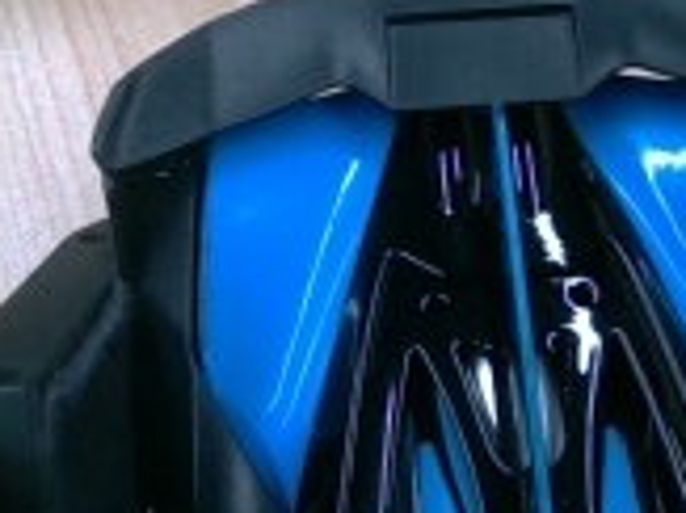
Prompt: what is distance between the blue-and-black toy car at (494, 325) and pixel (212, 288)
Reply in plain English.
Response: Roughly 22 mm in a straight line.

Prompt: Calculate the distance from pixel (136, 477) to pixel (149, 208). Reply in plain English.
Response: They're about 22 mm apart.

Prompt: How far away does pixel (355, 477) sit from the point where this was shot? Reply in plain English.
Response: 69 mm, roughly.

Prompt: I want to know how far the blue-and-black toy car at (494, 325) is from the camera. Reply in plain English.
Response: 70 mm from the camera.

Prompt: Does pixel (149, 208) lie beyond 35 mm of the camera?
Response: Yes.

